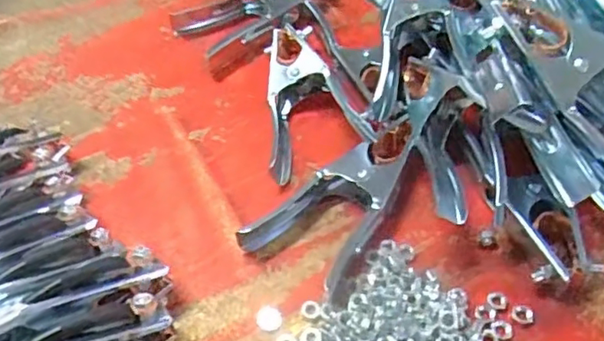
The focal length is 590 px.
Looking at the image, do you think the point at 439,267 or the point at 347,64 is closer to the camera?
the point at 439,267

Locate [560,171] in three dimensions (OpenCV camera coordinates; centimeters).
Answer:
(16.1, 0.1, 36.8)

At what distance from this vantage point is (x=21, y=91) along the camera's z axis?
1.764ft

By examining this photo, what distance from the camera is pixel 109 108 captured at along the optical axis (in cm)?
51.5

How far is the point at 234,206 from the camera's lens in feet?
1.449

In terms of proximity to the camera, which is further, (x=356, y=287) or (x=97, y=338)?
(x=356, y=287)

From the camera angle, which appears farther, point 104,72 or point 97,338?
point 104,72

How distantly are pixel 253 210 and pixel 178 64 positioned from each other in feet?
0.599

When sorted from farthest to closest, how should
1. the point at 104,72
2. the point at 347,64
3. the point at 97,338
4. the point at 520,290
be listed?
the point at 104,72 → the point at 347,64 → the point at 520,290 → the point at 97,338

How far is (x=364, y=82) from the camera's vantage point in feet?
1.583

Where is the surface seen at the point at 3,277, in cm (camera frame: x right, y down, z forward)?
(-18.5, 6.6, 36.5)

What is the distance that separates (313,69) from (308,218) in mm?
128

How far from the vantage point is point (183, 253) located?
1.383 ft

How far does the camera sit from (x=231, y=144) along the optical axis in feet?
1.566

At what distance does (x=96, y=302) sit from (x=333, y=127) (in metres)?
0.229

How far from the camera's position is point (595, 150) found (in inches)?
14.44

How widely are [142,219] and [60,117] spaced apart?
13.9 centimetres

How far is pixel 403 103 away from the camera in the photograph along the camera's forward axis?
0.462m

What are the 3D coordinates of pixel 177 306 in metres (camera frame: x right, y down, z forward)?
(-0.084, 0.091, 0.397)

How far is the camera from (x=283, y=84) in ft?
1.576

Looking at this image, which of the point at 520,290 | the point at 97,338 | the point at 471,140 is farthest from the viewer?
the point at 471,140

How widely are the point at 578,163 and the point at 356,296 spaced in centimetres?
16.1

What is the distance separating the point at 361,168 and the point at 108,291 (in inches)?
7.43
